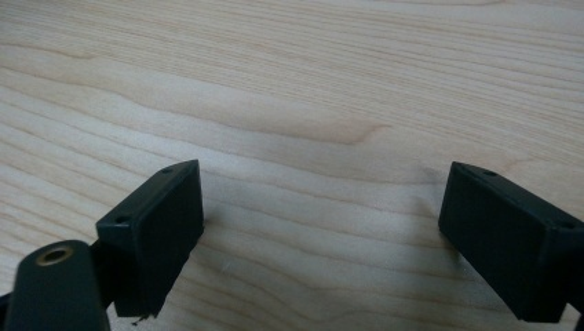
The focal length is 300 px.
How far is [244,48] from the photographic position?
0.14 metres

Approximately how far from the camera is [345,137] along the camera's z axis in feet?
0.39

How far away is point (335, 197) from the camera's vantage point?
106 millimetres

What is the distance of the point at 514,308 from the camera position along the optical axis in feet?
0.21

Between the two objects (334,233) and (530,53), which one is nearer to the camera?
(334,233)

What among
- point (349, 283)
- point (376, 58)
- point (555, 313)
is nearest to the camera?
point (555, 313)

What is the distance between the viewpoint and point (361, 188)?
0.11 metres

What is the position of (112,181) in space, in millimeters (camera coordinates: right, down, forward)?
(-66, 6, 109)

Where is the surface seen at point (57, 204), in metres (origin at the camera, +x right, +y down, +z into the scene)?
(-0.083, 0.014, 0.105)

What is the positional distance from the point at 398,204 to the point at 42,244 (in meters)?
0.12

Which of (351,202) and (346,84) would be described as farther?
(346,84)

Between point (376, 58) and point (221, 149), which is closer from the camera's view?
point (221, 149)

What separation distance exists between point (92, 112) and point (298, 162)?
0.289 feet

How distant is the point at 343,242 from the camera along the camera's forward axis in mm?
99

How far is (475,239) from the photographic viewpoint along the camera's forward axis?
7.6 centimetres

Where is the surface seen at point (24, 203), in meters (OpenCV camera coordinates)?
(-0.094, 0.014, 0.105)

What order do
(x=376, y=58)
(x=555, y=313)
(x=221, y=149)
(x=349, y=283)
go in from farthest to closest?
(x=376, y=58), (x=221, y=149), (x=349, y=283), (x=555, y=313)

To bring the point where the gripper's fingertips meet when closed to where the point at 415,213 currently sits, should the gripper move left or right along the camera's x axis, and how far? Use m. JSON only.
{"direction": "right", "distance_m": 0.034}

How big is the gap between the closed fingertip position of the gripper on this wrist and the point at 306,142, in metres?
0.02

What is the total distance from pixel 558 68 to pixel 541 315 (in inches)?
4.89

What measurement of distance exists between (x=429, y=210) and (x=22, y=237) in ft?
0.45

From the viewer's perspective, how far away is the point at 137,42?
14.3cm

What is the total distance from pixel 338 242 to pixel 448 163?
5.3 cm

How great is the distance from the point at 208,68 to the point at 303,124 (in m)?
0.05

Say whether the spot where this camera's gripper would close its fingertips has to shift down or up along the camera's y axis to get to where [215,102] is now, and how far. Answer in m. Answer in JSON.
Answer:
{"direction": "up", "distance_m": 0.033}

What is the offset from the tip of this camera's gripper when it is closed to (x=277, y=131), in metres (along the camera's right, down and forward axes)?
(-0.014, -0.020, 0.007)

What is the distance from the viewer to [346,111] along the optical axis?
0.406ft
